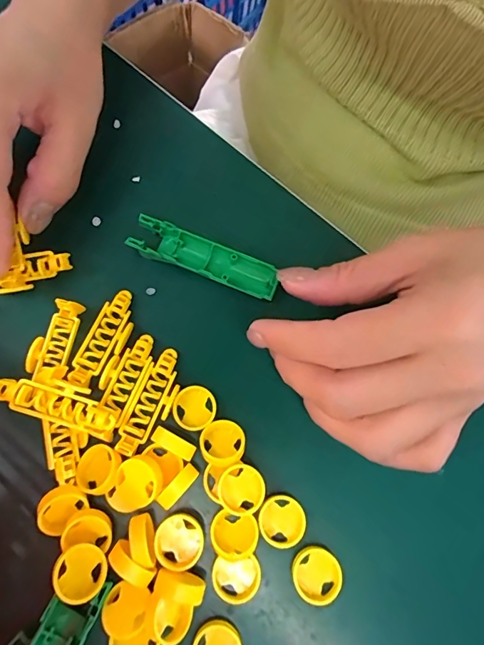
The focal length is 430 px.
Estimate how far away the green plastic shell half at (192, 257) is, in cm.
21.9
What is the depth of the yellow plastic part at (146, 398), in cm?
19.4
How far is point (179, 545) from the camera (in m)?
0.171
